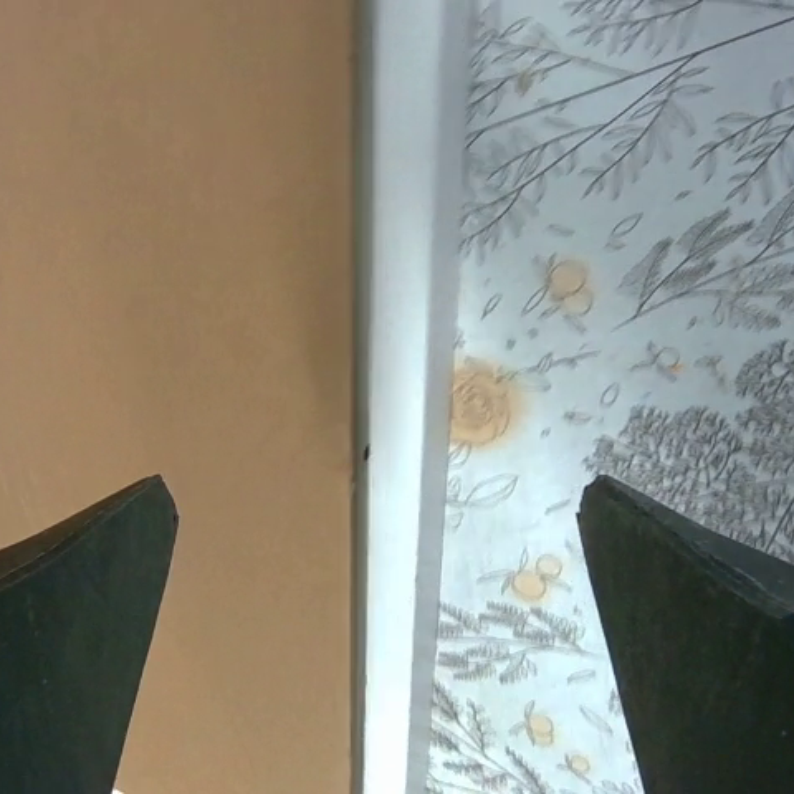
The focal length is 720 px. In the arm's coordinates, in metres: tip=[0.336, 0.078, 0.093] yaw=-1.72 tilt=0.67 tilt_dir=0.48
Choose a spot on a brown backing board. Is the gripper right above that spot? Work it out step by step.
Brown backing board: pixel (58, 169)
Going straight down, the gripper lands at: (501, 373)
Offset right in the image ≈ -0.144 m
Offset up in the image ≈ 0.062 m
Image right, in the arm's axes = (cos(yaw), sin(yaw)) = (cos(-1.72), sin(-1.72)) = (-0.149, -0.989)
Image up, in the arm's axes = (-sin(yaw), cos(yaw)) = (0.989, -0.149)
Move = offset right · image right + offset up · image up = -0.144 · (-0.149, -0.989) + 0.062 · (0.989, -0.149) = (0.083, 0.133) m
New position = tip + move = (0.336, 0.078) + (0.083, 0.133) = (0.419, 0.211) m
Distance to move = √(0.083² + 0.133²) = 0.157 m
Lined up (within 0.02 m)? 0.157 ≥ 0.02, so no
